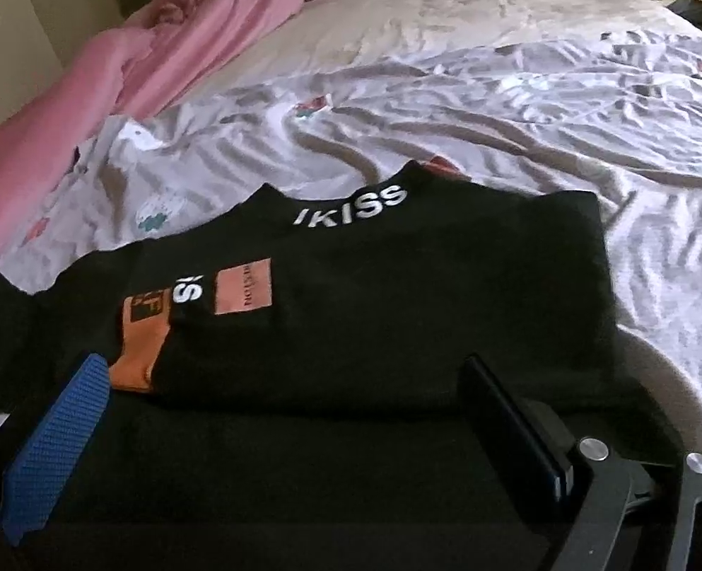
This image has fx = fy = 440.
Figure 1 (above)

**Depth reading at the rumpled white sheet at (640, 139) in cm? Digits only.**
34.2

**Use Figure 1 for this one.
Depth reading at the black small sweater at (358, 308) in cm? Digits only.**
27.5

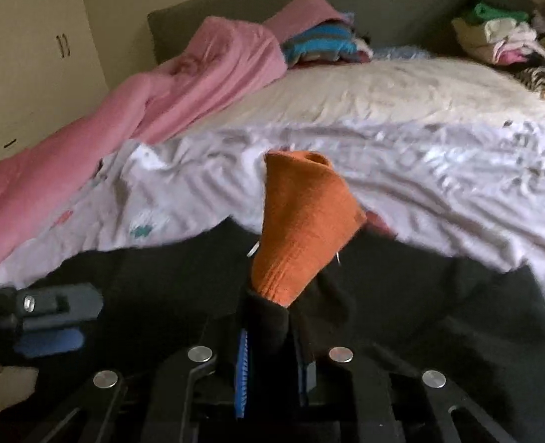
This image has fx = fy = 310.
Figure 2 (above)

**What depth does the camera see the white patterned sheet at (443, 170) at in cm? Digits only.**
38.4

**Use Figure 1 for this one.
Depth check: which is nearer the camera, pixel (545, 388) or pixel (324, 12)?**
pixel (545, 388)

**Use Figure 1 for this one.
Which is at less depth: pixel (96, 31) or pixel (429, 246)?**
pixel (429, 246)

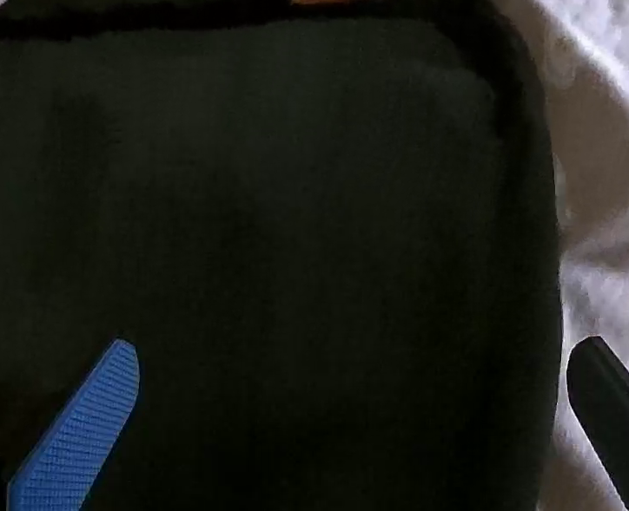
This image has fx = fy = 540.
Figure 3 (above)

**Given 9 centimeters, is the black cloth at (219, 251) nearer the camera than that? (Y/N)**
N

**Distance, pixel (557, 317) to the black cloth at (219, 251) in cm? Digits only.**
11.1

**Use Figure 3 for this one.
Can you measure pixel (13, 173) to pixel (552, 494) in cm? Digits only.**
25.7

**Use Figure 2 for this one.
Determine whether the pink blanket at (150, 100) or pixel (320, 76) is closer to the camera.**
pink blanket at (150, 100)

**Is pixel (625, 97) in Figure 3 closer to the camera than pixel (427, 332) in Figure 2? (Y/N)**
Y

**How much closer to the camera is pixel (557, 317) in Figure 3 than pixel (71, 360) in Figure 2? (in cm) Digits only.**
6.9

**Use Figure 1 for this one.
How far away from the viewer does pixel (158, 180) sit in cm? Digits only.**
46.2

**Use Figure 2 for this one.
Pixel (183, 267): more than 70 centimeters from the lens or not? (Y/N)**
N

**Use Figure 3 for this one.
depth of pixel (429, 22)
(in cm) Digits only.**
24.4

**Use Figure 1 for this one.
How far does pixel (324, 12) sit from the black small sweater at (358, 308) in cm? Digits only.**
117.8

